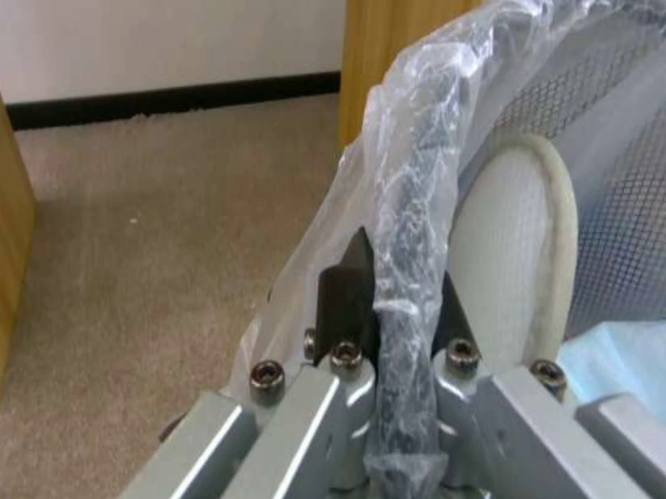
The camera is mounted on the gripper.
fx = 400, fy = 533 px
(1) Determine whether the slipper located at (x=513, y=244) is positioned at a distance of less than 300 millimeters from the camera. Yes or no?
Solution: yes
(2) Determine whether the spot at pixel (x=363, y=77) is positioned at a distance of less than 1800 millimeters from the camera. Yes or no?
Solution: yes
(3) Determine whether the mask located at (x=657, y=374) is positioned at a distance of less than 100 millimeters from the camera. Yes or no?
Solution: no
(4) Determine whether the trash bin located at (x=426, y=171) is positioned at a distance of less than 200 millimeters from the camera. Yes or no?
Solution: yes
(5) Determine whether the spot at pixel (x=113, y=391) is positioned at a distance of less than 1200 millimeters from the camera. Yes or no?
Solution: yes
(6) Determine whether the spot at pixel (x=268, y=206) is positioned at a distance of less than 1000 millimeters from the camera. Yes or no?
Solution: yes
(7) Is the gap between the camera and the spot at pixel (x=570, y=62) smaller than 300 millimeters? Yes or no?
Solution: yes
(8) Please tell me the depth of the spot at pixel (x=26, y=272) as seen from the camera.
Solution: That's 634 millimeters.
